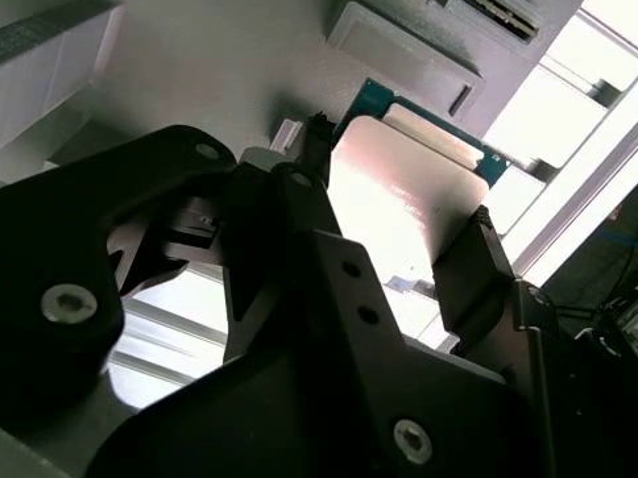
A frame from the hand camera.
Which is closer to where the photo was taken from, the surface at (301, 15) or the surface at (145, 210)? the surface at (145, 210)
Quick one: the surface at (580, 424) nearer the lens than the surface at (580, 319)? yep
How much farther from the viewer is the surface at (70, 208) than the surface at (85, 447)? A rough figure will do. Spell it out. two centimetres
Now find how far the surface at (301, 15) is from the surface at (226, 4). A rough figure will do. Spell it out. three centimetres
